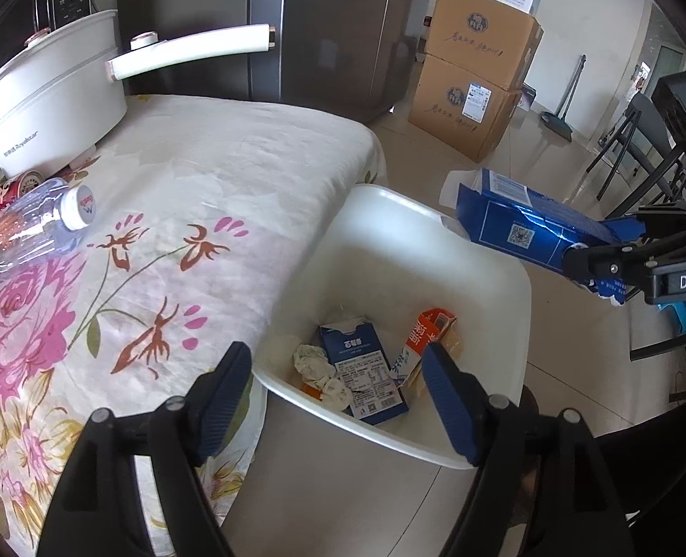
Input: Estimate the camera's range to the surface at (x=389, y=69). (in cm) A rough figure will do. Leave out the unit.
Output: 71
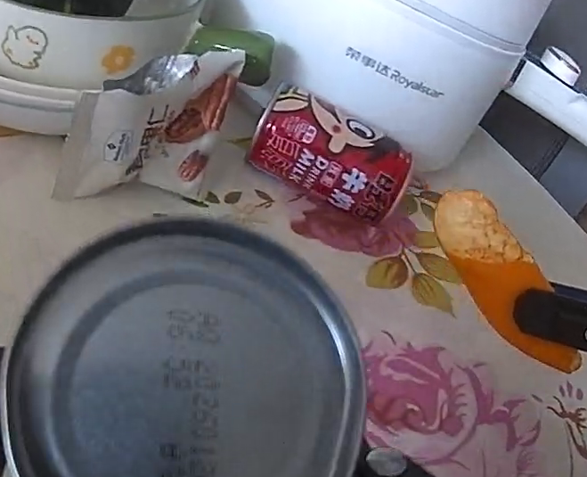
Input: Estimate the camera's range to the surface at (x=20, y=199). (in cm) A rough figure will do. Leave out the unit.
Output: 23
